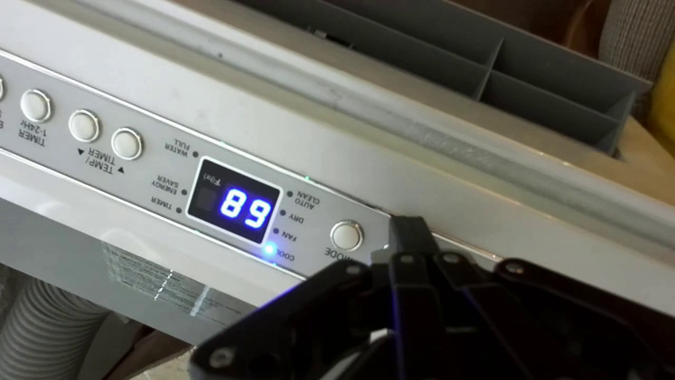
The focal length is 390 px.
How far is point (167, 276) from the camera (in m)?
0.243
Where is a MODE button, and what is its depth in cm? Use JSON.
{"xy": [346, 236], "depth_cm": 18.4}
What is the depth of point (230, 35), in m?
0.181
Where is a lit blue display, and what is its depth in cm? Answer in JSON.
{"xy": [235, 200], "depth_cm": 18.7}
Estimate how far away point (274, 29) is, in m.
0.193
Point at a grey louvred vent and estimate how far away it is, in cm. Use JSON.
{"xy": [490, 69], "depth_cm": 21.8}
